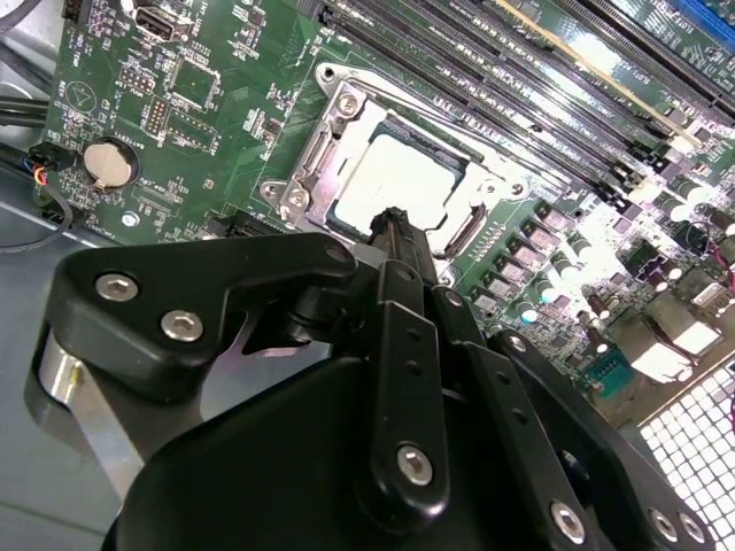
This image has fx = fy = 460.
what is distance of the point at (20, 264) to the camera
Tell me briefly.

Roughly 188 mm.

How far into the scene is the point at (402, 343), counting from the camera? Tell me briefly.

Estimated at 90 mm.

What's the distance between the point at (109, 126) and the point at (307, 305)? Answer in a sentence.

It comes to 146 mm.

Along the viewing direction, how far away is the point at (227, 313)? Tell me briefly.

Approximately 91 mm.

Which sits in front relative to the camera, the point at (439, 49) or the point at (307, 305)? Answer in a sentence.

That would be the point at (307, 305).

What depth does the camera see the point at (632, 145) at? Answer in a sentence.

I'd estimate 186 mm.

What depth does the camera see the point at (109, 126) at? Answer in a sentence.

The camera is 193 mm from the point at (109, 126).

